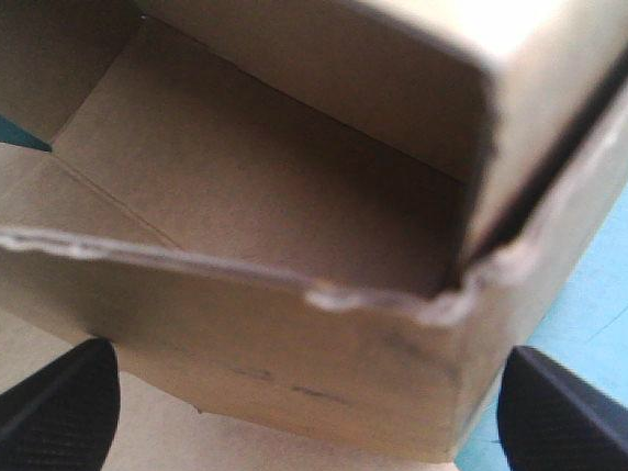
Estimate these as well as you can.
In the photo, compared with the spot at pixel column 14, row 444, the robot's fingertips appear higher.
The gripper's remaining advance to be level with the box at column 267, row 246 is 5 inches.
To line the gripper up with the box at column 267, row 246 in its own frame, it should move 1 inch left and 1 inch down.
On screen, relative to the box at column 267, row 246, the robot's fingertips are lower.
